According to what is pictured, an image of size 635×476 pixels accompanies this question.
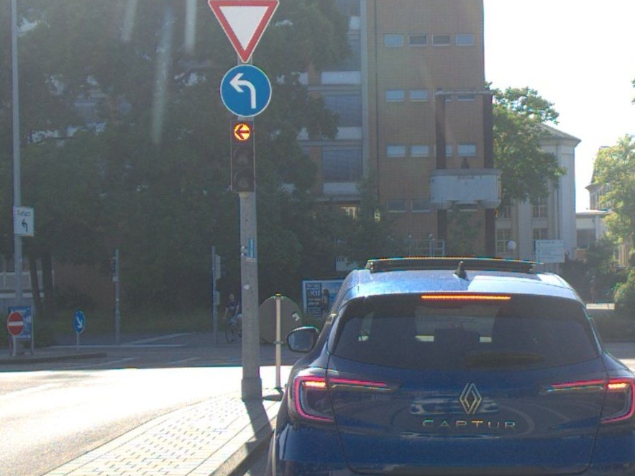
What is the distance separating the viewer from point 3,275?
68653 mm

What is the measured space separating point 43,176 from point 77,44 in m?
5.51

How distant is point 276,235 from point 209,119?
19.4 ft

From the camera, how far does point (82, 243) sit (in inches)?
2047

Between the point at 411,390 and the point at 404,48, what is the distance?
76383mm

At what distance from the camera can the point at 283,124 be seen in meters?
55.8

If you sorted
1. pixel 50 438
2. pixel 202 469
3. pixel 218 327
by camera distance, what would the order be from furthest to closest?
pixel 218 327 > pixel 50 438 > pixel 202 469

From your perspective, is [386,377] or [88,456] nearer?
[386,377]

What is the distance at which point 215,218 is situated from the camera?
52.5m

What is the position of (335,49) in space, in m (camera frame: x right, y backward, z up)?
(0.92, -58.42, 8.91)

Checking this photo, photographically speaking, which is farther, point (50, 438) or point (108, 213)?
point (108, 213)

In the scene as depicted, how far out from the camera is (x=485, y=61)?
79.5 m

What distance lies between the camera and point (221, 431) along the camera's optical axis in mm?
10871

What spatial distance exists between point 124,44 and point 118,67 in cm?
198

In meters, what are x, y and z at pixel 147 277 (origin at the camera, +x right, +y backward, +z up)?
(-7.45, -52.52, -1.67)

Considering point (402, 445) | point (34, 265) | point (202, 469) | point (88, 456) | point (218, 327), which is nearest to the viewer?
point (402, 445)

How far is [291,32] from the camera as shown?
184 ft

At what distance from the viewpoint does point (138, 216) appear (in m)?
51.3

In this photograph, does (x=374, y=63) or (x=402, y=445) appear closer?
(x=402, y=445)

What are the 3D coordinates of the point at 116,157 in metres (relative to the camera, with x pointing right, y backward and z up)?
(-8.80, -52.84, 3.37)

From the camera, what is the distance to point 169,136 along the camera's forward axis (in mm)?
51360

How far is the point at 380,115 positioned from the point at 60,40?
30841 millimetres

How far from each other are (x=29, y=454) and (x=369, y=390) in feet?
21.1
